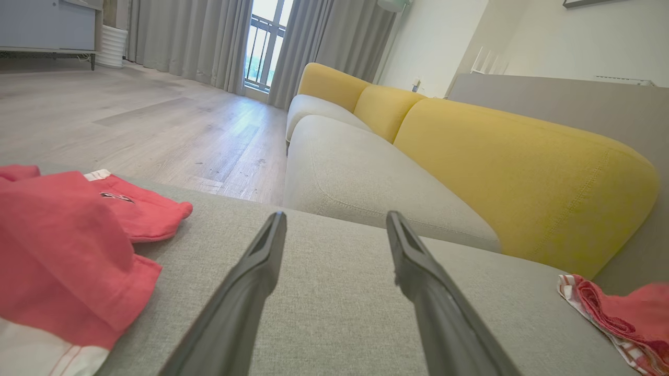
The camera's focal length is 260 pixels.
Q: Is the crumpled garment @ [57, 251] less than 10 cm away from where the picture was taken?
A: No.
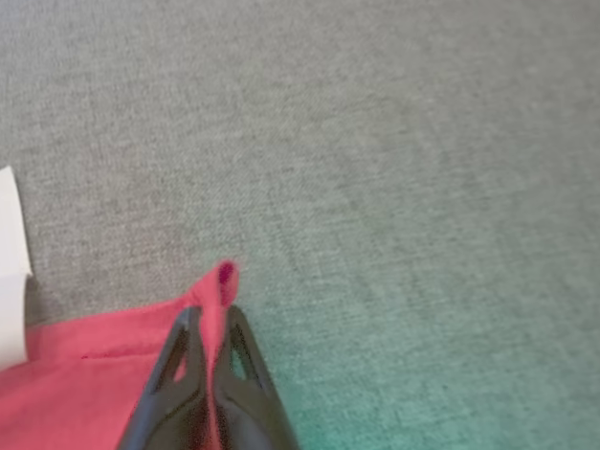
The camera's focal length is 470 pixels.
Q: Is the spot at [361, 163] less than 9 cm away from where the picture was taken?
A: No.
